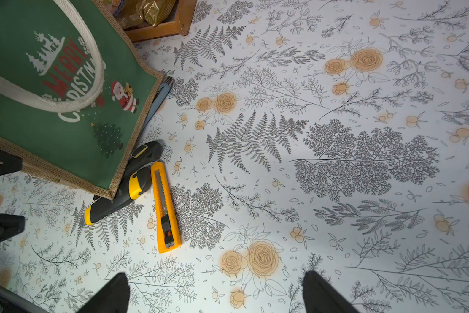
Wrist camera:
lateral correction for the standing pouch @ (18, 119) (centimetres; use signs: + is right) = -23.7
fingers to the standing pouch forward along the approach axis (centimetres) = 17.5
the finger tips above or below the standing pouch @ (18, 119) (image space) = below
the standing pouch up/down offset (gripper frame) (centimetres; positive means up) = 3.1
